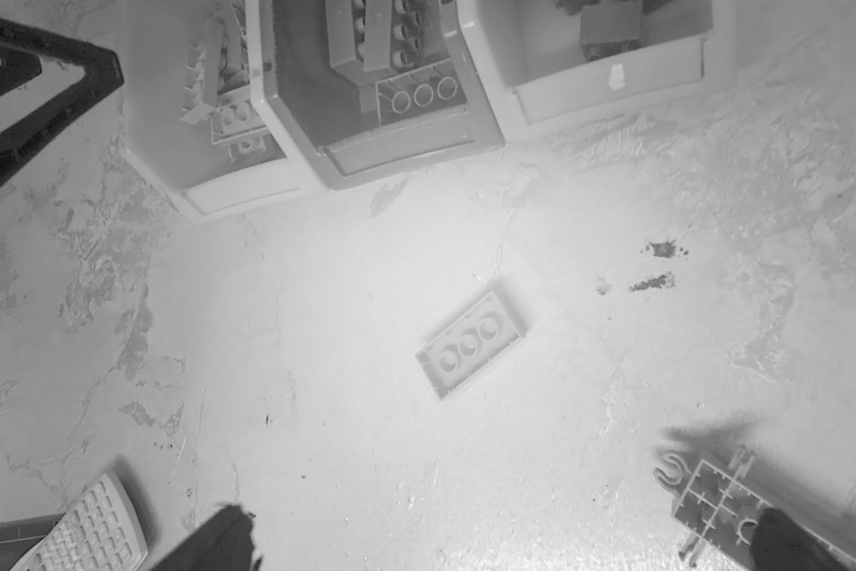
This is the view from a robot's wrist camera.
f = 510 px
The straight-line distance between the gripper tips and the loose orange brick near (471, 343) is 213 mm.
